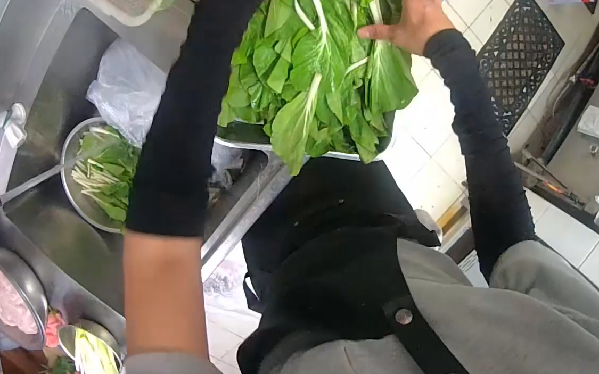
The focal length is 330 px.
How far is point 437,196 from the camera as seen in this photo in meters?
1.593

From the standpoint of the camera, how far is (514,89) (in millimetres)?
1430

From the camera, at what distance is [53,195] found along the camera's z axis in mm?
877

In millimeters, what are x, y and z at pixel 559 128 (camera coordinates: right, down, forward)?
(1397, -288, 1335)

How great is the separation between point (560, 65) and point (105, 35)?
221.1cm

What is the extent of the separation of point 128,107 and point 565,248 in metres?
1.386

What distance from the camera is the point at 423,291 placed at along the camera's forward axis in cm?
27.2

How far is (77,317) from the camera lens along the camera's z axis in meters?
0.762

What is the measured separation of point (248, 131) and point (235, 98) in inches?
2.61

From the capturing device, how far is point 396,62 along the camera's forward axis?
440 millimetres

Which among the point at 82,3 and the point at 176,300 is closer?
the point at 176,300

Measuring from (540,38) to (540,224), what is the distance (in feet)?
3.715

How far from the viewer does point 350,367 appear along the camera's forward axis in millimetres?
217

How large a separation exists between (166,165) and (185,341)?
0.527 feet

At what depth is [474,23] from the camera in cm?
129.0

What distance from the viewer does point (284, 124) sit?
19.39 inches

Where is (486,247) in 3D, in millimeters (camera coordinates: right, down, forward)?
(240, 84, 372)

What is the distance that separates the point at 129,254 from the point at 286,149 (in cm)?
30.5

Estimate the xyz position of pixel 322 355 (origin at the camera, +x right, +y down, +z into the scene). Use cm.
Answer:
(1.7, 13.9, 24.5)
